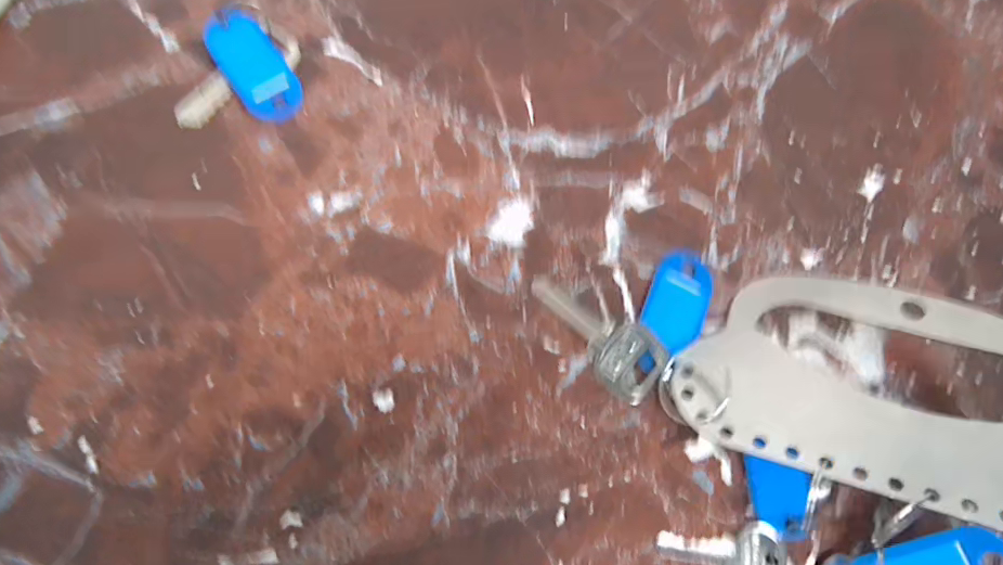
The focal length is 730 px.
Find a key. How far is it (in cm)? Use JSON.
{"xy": [630, 358], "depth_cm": 25.7}
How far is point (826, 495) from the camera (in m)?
0.246
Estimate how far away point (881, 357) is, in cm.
27.4
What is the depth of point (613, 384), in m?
0.252
